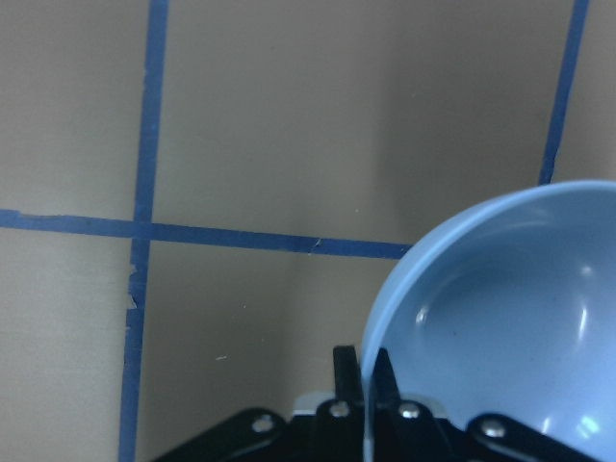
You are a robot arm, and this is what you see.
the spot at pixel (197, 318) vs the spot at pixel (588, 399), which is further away Comparing the spot at pixel (588, 399) and the spot at pixel (197, 318), the more distant object is the spot at pixel (197, 318).
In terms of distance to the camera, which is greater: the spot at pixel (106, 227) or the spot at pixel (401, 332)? Given the spot at pixel (106, 227) and the spot at pixel (401, 332), the farther one from the lens is the spot at pixel (106, 227).
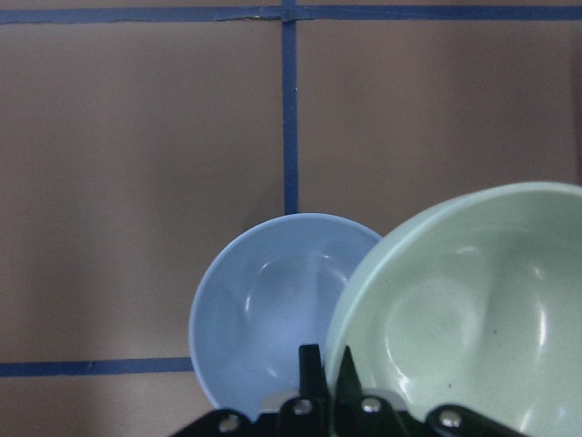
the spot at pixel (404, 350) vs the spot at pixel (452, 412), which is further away Comparing the spot at pixel (452, 412) and the spot at pixel (404, 350), the more distant object is the spot at pixel (404, 350).
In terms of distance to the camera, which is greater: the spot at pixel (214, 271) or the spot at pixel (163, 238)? Given the spot at pixel (214, 271) and the spot at pixel (163, 238), the farther one from the lens is the spot at pixel (163, 238).
